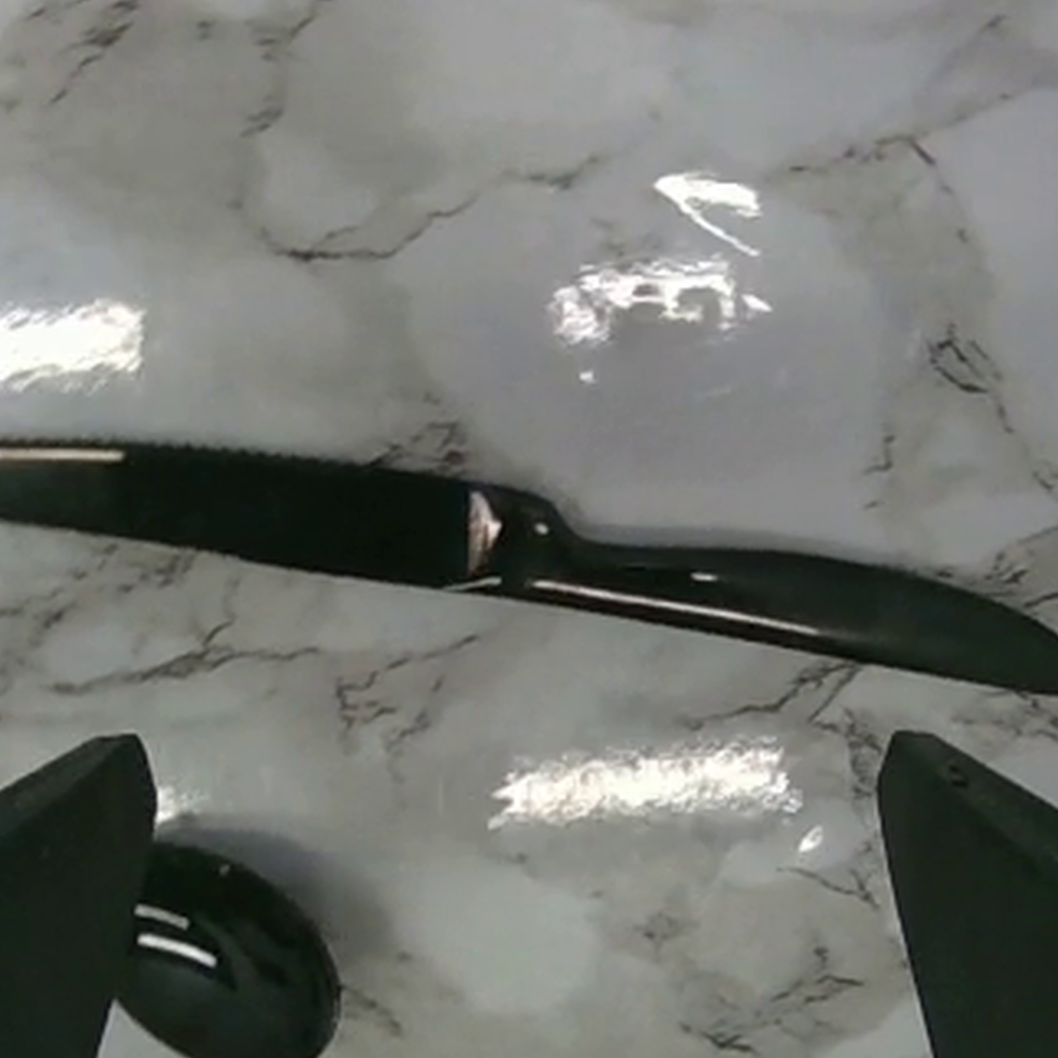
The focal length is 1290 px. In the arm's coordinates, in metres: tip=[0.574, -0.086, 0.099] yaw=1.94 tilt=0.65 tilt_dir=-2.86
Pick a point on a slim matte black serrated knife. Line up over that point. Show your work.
Slim matte black serrated knife: pixel (316, 515)
Going straight down, the gripper lands at: (497, 607)
Error right in the picture ≈ -0.031 m
Error up in the picture ≈ 0.017 m
Picture right, in the arm's axes = (cos(yaw), sin(yaw)) = (cos(1.94), sin(1.94)) = (-0.361, 0.933)
Picture up, in the arm's axes = (-sin(yaw), cos(yaw)) = (-0.933, -0.361)
Move = error right × picture right + error up × picture up = -0.031 × (-0.361, 0.933) + 0.017 × (-0.933, -0.361) = (-0.005, -0.035) m
Goal = tip + move = (0.574, -0.086) + (-0.005, -0.035) = (0.569, -0.121) m
Distance to move = √((-0.005)² + (-0.035)²) = 0.035 m
Already lined up (within 0.02 m)? 0.035 ≥ 0.02, so no
